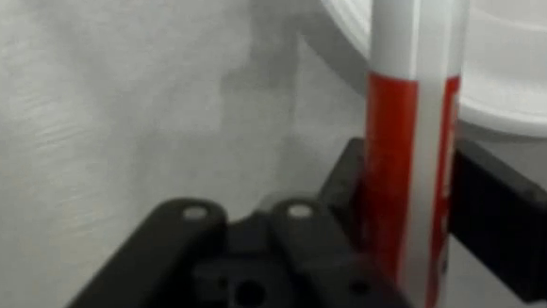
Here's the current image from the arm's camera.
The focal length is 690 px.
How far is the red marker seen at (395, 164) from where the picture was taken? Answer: 13.9 cm
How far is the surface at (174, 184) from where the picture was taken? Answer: 27.8 cm
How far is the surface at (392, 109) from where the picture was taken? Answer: 13.6 cm
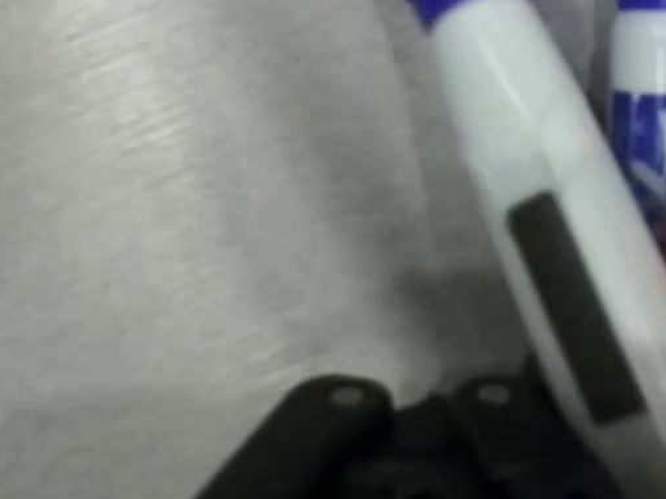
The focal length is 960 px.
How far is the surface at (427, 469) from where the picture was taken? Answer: 11.0 cm
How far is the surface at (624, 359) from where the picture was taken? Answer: 11.7 cm
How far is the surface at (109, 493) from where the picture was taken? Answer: 18.4 cm
